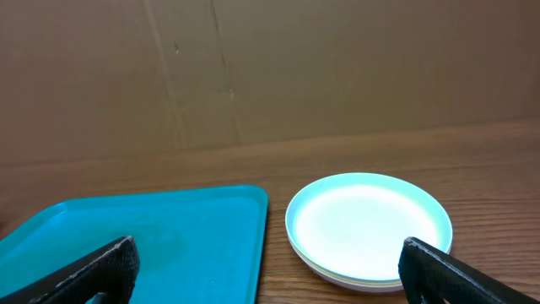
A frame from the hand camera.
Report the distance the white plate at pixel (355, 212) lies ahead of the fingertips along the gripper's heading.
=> 22.6 centimeters
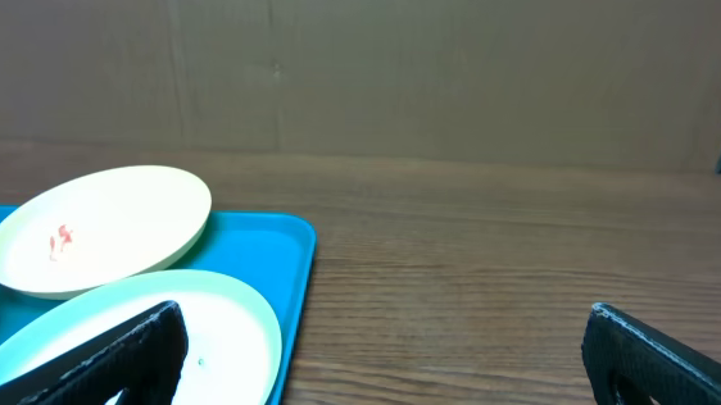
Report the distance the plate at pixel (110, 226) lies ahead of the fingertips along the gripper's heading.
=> 29.6 centimeters
